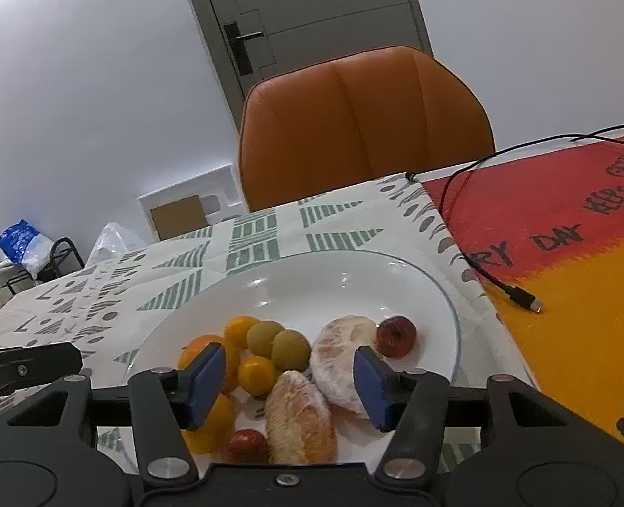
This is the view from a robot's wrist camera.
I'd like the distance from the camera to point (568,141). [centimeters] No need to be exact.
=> 48
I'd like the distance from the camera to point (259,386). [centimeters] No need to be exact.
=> 23
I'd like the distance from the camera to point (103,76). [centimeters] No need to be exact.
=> 148
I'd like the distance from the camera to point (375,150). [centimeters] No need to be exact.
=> 76
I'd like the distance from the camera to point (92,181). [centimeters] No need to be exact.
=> 170
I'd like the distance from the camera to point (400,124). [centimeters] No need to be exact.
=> 74
